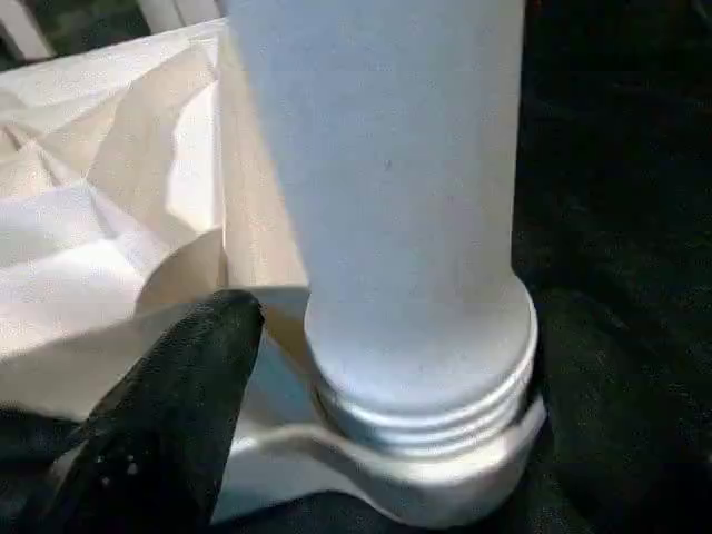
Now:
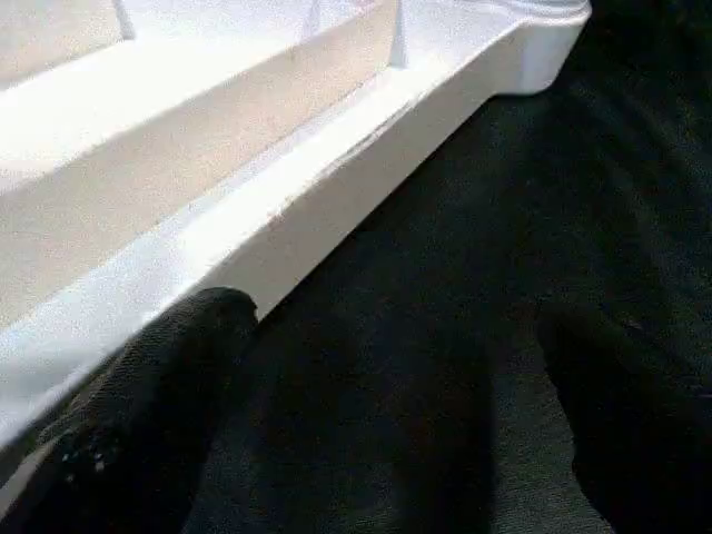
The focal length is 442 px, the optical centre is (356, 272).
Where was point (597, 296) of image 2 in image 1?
out of view
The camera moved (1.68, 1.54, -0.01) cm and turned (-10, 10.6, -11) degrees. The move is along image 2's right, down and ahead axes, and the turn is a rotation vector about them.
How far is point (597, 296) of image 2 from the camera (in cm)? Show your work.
In image 1: out of view, so can't triangulate
Estimated depth ≈ 18.3 cm
